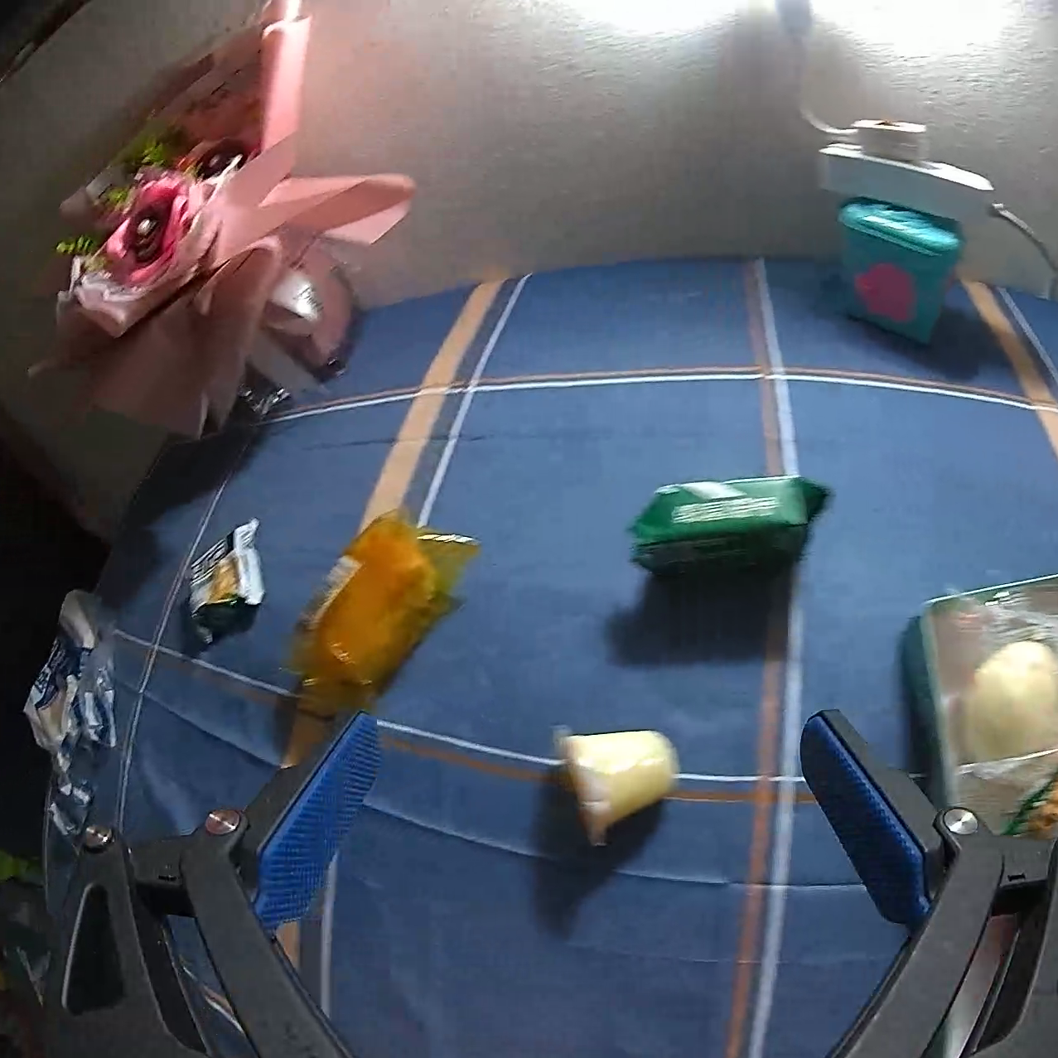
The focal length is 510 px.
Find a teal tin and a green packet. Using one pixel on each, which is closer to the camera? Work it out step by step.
Teal tin: pixel (900, 256), depth ~ 22.6 cm
Green packet: pixel (738, 521), depth ~ 19.5 cm
Depths: 19.5 < 22.6
Answer: green packet
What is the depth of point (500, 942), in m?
0.169
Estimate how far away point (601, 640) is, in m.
0.226
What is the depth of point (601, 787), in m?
0.159
